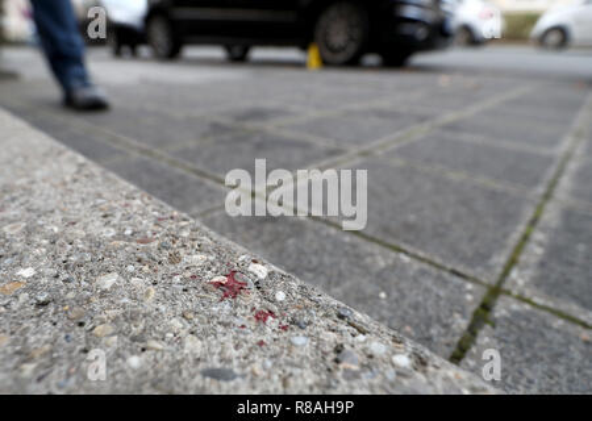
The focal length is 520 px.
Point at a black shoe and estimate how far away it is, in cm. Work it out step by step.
Pixel: (86, 99)
Opposite edges: (66, 98), (108, 101)
Size in the image = sqrt((108 - 66)^2 + (101 - 98)^2) = 42 px
True size ≈ 22.4 cm
Depth = focal length * true size / size in the image = 520 * 22.4 / 42 = 277.3 cm
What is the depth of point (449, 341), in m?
1.248
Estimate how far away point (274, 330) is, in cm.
104.6
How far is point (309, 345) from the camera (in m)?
1.028
